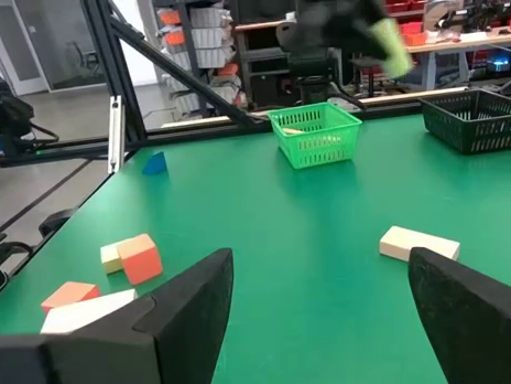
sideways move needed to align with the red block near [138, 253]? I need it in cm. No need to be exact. 14 cm to the left.
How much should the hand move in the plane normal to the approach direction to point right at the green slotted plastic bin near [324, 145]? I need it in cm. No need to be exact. 4 cm to the right and 5 cm down.
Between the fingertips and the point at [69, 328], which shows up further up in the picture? The fingertips.
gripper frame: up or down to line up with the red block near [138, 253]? Down.
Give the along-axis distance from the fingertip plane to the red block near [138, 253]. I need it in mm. 178 mm.
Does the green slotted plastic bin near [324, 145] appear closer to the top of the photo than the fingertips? Yes.
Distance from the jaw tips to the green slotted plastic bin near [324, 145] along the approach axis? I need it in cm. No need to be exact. 39 cm.
